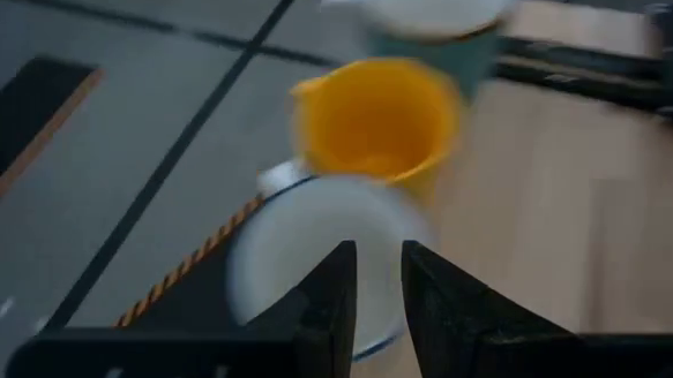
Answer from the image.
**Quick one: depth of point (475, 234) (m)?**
It's 0.41 meters away.

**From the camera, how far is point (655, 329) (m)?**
It's roughly 0.34 meters from the lens.

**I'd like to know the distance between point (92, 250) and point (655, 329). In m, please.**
Around 1.68 meters, point to point.

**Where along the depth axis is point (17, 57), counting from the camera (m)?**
Maybe 2.14 meters.

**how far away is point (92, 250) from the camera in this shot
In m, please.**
That's 1.47 meters.

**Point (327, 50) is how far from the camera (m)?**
Looks like 1.83 meters.

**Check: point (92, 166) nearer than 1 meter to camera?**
No.

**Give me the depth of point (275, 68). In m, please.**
Estimated at 1.82 meters.

